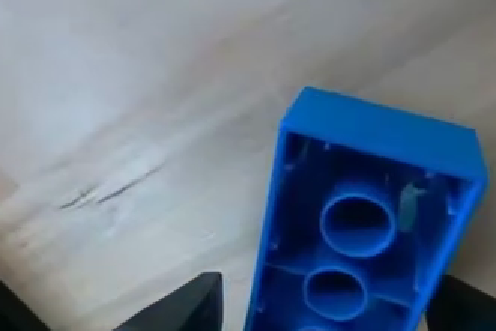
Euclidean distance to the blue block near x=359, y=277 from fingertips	2 cm
